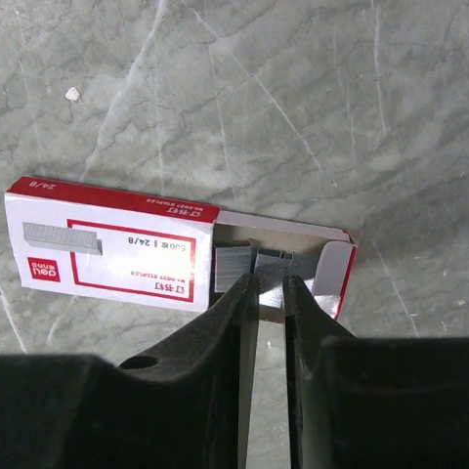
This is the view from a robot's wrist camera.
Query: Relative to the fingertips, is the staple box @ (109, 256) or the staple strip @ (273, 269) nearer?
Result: the staple strip
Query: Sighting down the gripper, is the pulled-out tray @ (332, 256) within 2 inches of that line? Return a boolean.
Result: true
